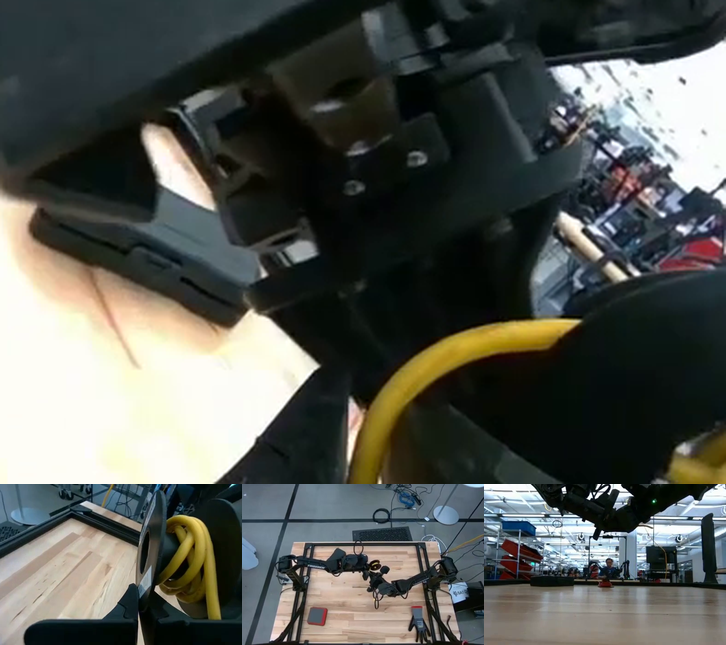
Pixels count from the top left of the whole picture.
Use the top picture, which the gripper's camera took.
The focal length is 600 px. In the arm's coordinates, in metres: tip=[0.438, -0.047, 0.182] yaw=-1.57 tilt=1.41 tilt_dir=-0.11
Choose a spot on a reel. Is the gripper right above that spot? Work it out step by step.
Reel: pixel (710, 382)
Going straight down, the gripper lands at: (363, 393)
Error right in the image ≈ 0.039 m
Error up in the image ≈ -0.011 m
Image right, in the arm's axes = (cos(yaw), sin(yaw)) = (cos(-1.57), sin(-1.57)) = (0.001, -1.000)
Image up, in the arm's axes = (-sin(yaw), cos(yaw)) = (1.000, 0.001)
Move = error right × image right + error up × image up = 0.039 × (0.001, -1.000) + (-0.011) × (1.000, 0.001) = (-0.011, -0.039) m
Goal = tip + move = (0.438, -0.047) + (-0.011, -0.039) = (0.427, -0.086) m
Length of the move = √((-0.011)² + (-0.039)²) = 0.041 m
Lined up (within 0.02 m)? 0.041 ≥ 0.02, so no
